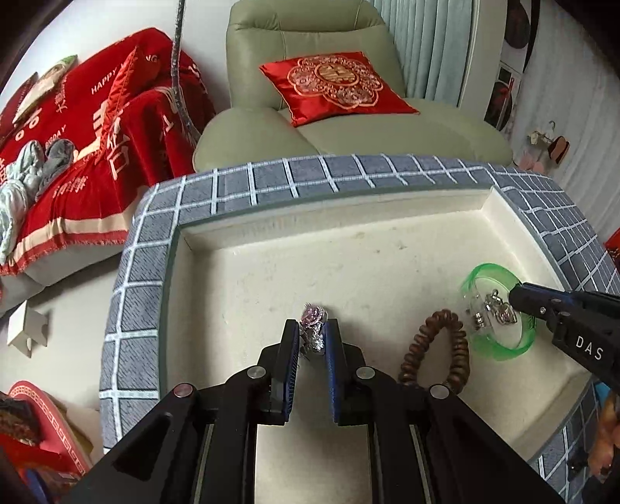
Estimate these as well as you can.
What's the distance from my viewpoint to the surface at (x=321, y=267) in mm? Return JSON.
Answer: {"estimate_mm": 162}
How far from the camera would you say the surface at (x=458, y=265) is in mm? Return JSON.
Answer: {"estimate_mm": 163}
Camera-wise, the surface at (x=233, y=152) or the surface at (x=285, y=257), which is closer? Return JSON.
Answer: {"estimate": "surface at (x=285, y=257)"}
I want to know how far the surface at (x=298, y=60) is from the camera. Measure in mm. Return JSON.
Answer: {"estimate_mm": 593}
